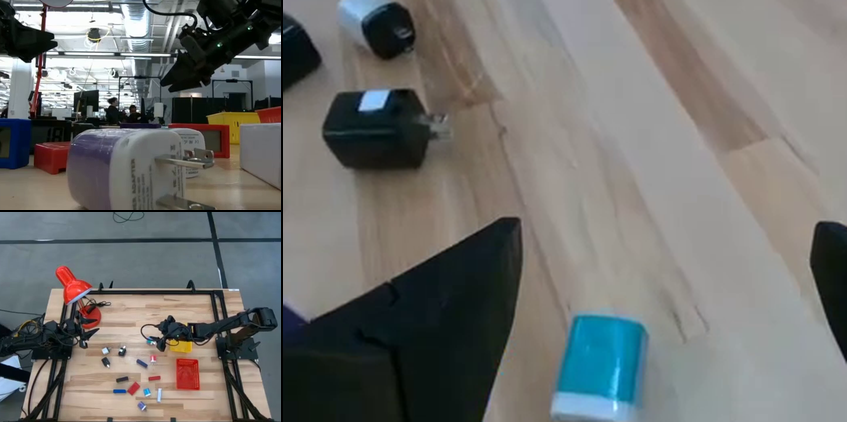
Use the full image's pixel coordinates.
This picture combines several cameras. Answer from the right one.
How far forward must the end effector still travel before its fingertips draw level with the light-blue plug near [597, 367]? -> 0.045 m.
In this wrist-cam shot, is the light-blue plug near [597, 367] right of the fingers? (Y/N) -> N.
